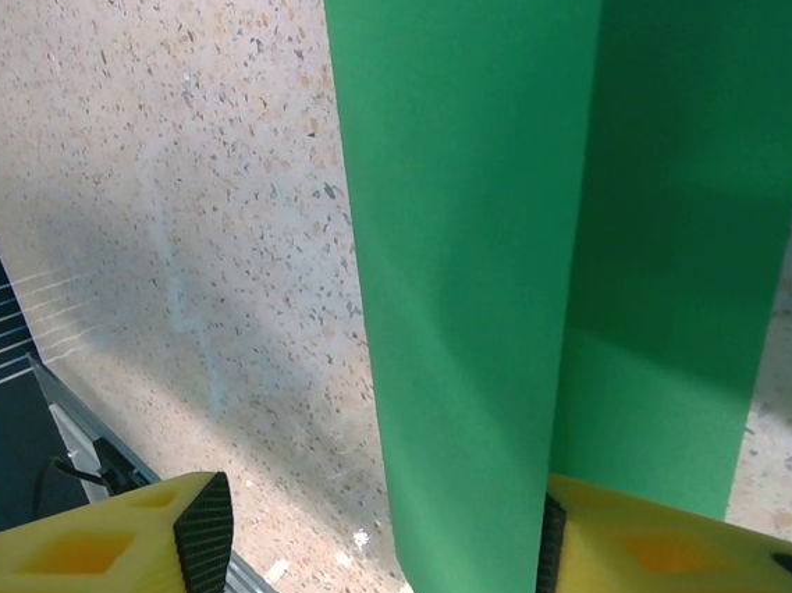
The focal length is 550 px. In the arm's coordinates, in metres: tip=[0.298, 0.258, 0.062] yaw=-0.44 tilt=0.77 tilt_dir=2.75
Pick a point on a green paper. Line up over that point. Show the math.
Green paper: at (695, 164)
Spot straight below the gripper: (528, 362)
Offset right in the image ~ 0.024 m
Offset up in the image ~ 0.052 m
Image right, in the arm's axes = (cos(yaw), sin(yaw)) = (cos(-0.44), sin(-0.44)) = (0.905, -0.426)
Image up, in the arm's axes = (-sin(yaw), cos(yaw)) = (0.426, 0.905)
Move = offset right * image right + offset up * image up = 0.024 * (0.905, -0.426) + 0.052 * (0.426, 0.905) = (0.044, 0.037) m
New position = tip + move = (0.298, 0.258) + (0.044, 0.037) = (0.342, 0.295) m
Length of the move = sqrt(0.044**2 + 0.037**2) = 0.057 m
Already lined up (within 0.02 m)? 0.057 >= 0.02, so no
